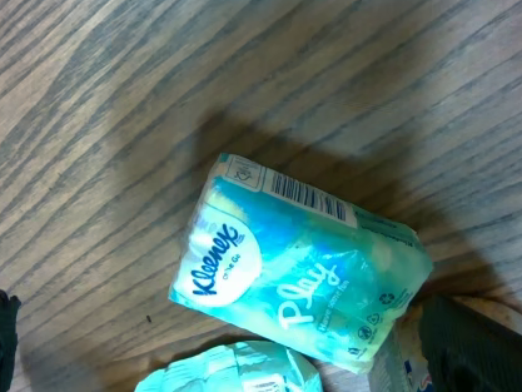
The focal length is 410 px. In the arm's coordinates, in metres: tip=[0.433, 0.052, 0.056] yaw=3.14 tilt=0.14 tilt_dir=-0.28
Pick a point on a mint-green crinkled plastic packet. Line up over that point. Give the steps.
Mint-green crinkled plastic packet: pixel (302, 268)
Where the gripper would land: (242, 235)
Gap right in the picture ~ 0.019 m
Gap up in the picture ~ -0.010 m
Picture right, in the arm's axes = (cos(yaw), sin(yaw)) = (cos(3.14), sin(3.14)) = (-1.000, 0.002)
Picture up, in the arm's axes = (-sin(yaw), cos(yaw)) = (-0.002, -1.000)
Move = gap right * picture right + gap up * picture up = 0.019 * (-1.000, 0.002) + (-0.010) * (-0.002, -1.000) = (-0.019, 0.010) m
Goal = tip + move = (0.433, 0.052) + (-0.019, 0.010) = (0.414, 0.062) m
Length of the move = sqrt((-0.019)**2 + 0.010**2) = 0.021 m
Lined up to begin with (within 0.02 m)? 0.021 >= 0.02, so no
